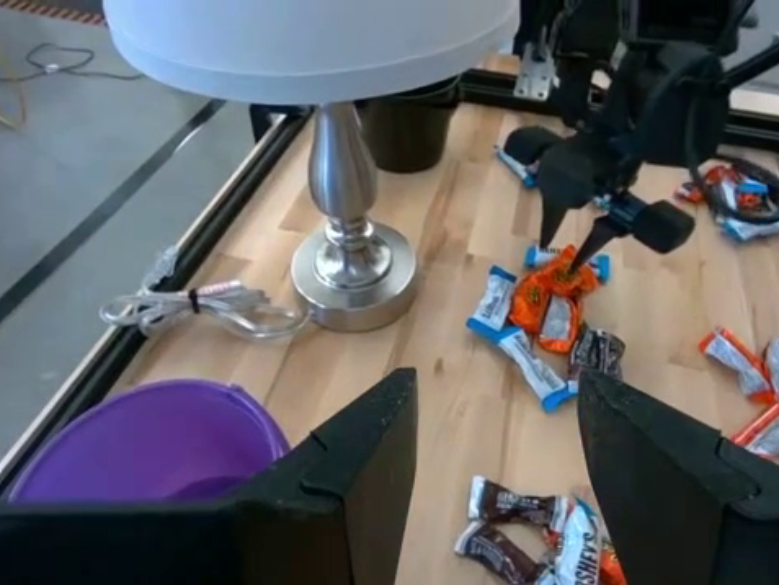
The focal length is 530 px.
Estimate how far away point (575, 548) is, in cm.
36.5
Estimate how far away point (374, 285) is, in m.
0.515
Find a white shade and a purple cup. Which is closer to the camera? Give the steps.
White shade: pixel (268, 51), depth ≈ 25.1 cm
Purple cup: pixel (170, 443), depth ≈ 37.8 cm
Comparison: 25.1 < 37.8
Closer: white shade
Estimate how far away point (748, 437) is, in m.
0.450
